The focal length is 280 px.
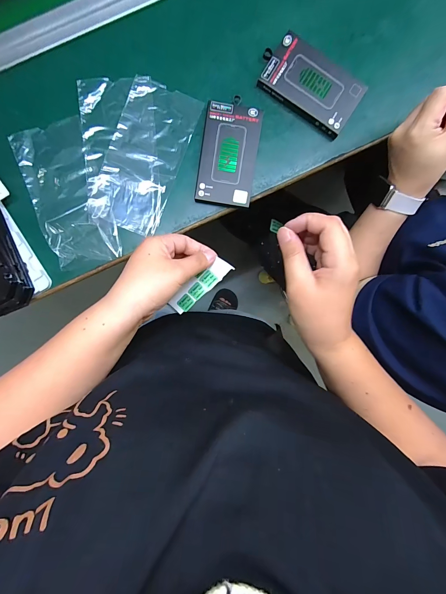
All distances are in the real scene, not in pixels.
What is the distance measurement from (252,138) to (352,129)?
0.478 feet

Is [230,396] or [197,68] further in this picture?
[197,68]

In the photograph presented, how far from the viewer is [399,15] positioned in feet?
1.293

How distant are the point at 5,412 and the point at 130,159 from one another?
1.096ft

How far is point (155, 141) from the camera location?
39.3cm

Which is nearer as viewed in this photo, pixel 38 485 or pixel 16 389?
pixel 38 485

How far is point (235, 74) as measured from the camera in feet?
1.287

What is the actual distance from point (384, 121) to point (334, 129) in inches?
3.02

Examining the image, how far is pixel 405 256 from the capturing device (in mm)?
361

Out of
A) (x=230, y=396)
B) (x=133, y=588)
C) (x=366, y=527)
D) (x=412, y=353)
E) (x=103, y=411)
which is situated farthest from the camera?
(x=412, y=353)

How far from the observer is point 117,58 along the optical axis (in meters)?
0.383

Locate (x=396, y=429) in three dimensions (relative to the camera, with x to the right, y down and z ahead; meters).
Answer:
(0.156, 0.120, 0.250)

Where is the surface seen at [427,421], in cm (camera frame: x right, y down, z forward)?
(19.1, 11.7, 25.9)

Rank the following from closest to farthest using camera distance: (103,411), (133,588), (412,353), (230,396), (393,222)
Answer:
(133,588), (103,411), (230,396), (412,353), (393,222)

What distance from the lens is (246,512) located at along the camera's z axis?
0.469 feet

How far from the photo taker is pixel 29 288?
38.6 cm

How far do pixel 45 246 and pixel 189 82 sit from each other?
0.307 metres

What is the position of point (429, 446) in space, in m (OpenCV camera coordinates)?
(0.185, 0.134, 0.249)

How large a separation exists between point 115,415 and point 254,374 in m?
0.122

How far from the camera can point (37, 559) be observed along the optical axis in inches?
4.60

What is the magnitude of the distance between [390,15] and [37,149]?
1.747 feet

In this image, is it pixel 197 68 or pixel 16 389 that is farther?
pixel 197 68

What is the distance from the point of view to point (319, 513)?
0.140m
